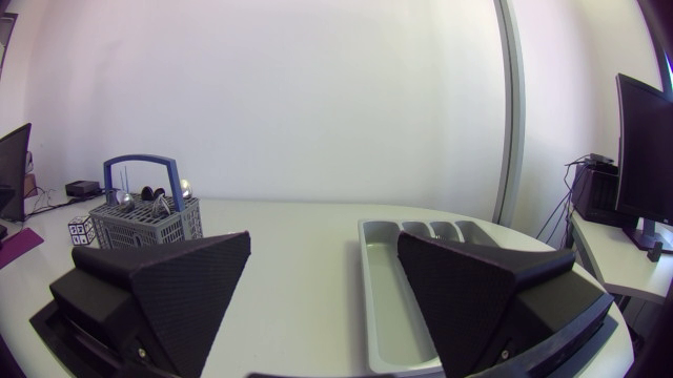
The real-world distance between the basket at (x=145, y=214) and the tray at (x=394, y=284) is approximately 0.428 metres.
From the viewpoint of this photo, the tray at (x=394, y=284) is 0.363 metres away.
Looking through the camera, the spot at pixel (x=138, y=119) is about 0.762 metres away.
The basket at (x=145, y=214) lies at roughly 0.302 metres from the camera.
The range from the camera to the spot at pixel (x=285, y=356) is 0.219 metres.
